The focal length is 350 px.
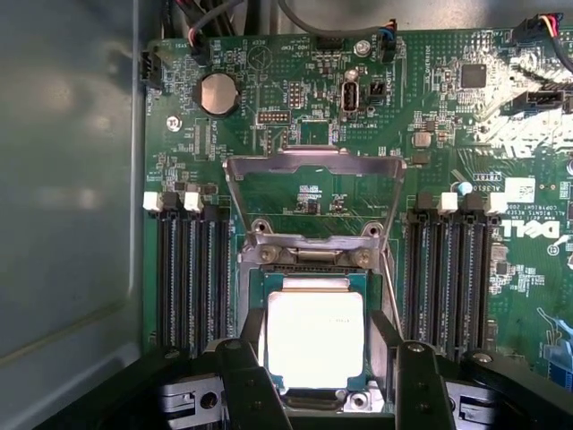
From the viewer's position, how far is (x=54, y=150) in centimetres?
12.7

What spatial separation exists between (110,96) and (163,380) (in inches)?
5.02

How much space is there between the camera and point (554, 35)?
0.145 metres

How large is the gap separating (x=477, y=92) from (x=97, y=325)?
203 millimetres

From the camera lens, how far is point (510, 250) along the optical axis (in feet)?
0.536

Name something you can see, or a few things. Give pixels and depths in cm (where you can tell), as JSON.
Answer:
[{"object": "cpu cover", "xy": [313, 163]}, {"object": "green circuit board", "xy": [430, 99], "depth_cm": 16.5}]

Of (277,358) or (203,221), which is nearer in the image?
(277,358)

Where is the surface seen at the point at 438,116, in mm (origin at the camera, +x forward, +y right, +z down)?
(165, 72, -49)

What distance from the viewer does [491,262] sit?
0.540 ft

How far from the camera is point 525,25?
0.151 m

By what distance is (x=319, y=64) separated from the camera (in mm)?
171

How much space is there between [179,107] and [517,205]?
0.562 ft

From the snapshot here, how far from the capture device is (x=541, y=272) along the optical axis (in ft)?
0.532

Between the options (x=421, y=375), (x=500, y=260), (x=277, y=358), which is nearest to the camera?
(x=421, y=375)

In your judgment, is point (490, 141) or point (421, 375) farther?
point (490, 141)

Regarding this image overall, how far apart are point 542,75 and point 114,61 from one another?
0.642ft

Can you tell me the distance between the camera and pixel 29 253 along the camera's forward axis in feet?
0.386

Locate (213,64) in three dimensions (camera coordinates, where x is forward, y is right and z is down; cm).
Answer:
(17.8, -3.7, -7.9)
